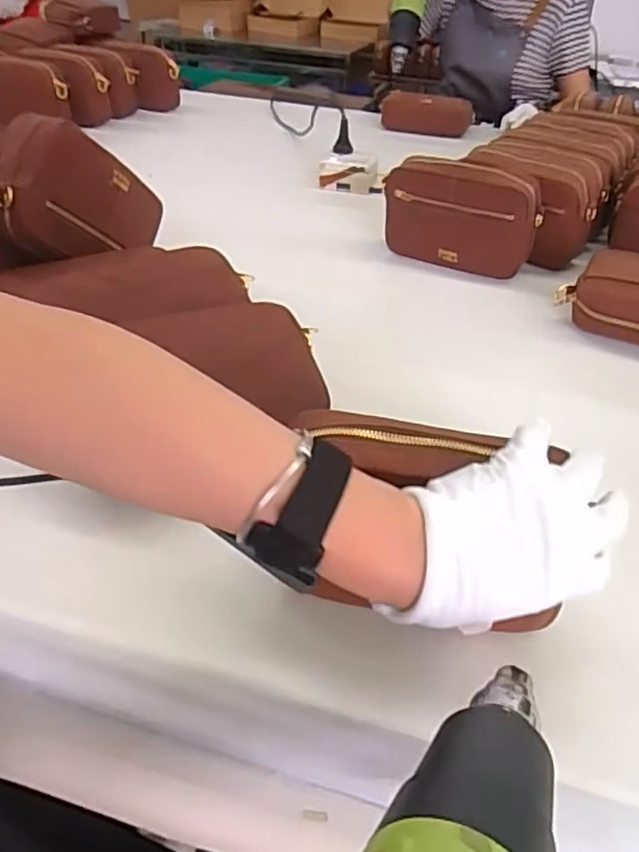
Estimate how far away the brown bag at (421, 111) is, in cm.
141.7
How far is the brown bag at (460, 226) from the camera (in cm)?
83.9
